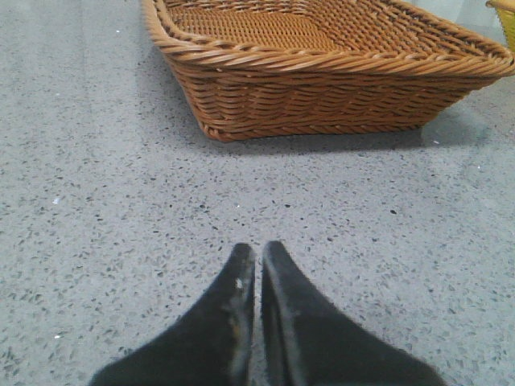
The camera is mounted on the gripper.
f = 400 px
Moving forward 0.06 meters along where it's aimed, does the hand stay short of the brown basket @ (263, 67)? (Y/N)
Y.
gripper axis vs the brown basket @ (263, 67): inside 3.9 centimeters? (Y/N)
N.
